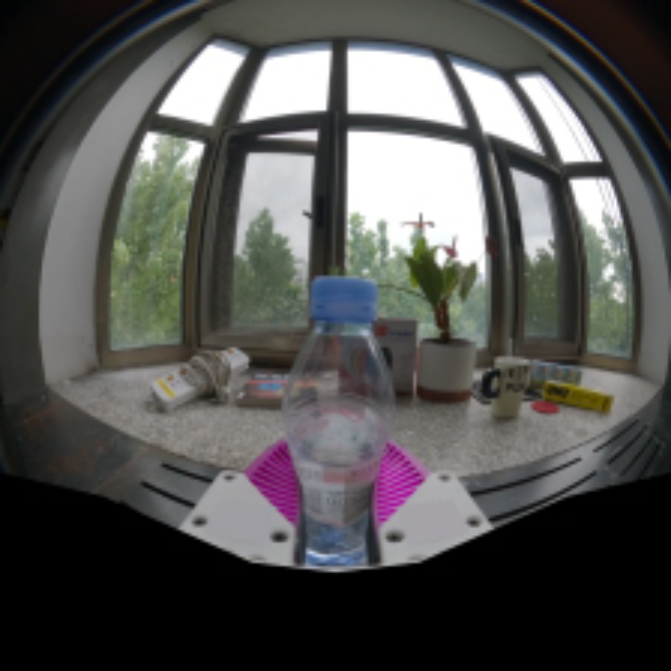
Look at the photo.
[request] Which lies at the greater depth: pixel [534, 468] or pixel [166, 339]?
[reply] pixel [166, 339]
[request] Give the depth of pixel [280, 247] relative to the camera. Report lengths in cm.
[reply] 100.8 centimeters
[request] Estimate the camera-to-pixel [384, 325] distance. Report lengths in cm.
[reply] 68.6 centimeters
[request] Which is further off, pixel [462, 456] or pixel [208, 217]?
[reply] pixel [208, 217]
